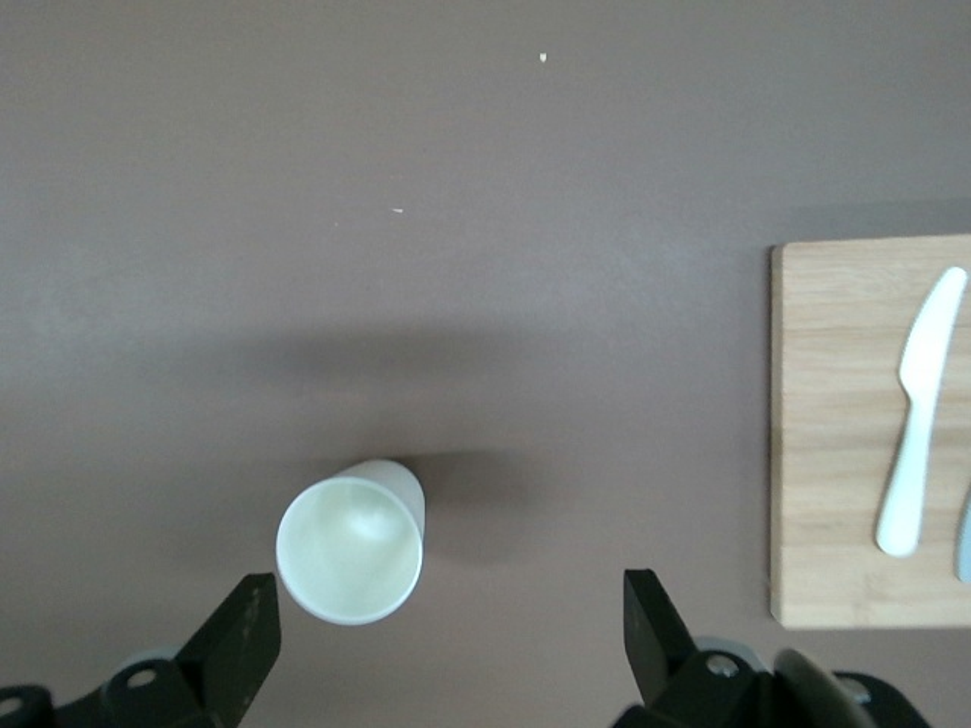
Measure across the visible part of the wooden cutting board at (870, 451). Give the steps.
Physical size ≈ 23.7 cm
Edge pixels: (870, 240), (870, 625)
Size in the image = 625 - 240 = 385 px
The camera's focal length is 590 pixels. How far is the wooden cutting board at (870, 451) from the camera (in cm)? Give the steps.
Depth = focal length × physical size / size in the image = 590 × 23.7 / 385 = 36.3 cm
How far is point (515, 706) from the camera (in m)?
0.387
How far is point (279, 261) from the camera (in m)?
0.367
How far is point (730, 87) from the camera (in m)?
0.349
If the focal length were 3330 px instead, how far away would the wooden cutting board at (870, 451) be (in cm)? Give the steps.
Depth = focal length × physical size / size in the image = 3330 × 23.7 / 385 = 205.0 cm
